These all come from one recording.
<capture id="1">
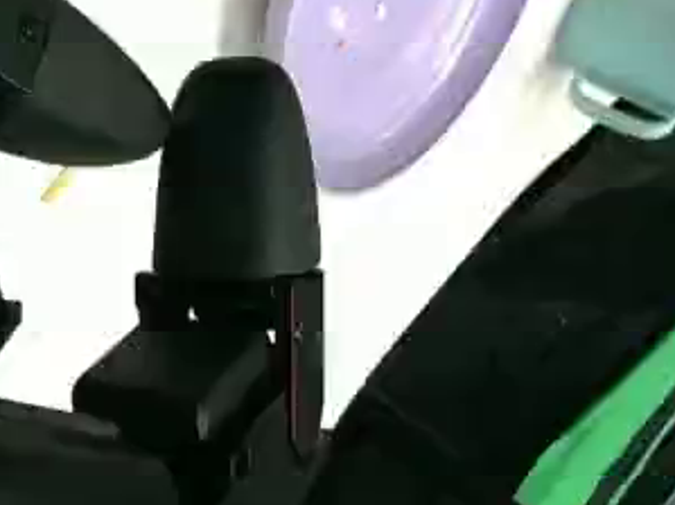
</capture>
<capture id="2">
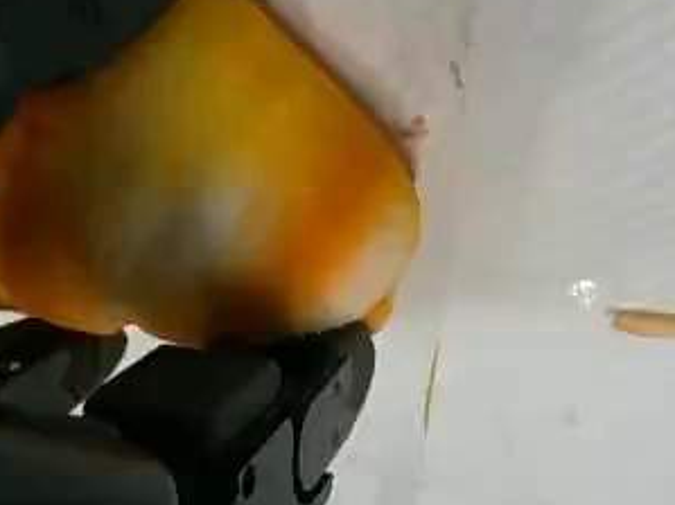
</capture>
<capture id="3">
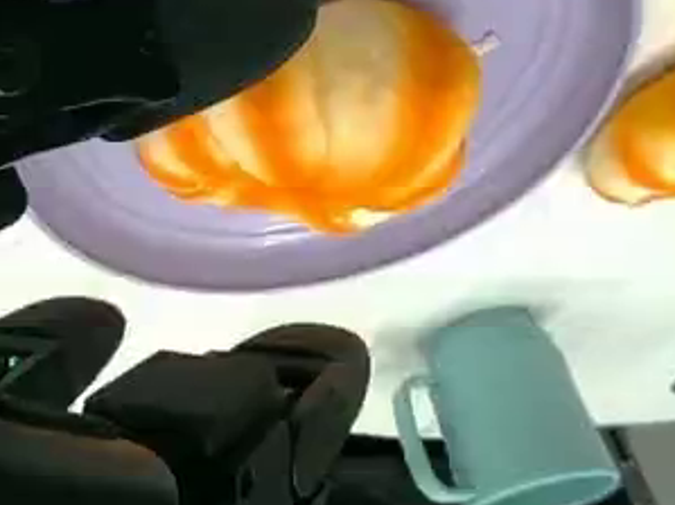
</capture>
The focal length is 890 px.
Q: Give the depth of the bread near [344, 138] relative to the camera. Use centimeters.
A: About 25.2 centimetres.
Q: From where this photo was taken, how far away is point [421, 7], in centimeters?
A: About 27.5 centimetres.
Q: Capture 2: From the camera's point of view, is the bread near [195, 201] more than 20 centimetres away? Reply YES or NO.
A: NO.
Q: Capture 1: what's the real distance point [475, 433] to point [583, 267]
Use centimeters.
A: About 22.4 centimetres.
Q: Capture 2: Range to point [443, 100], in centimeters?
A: About 14.6 centimetres.
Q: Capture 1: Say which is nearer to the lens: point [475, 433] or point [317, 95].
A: Point [317, 95].
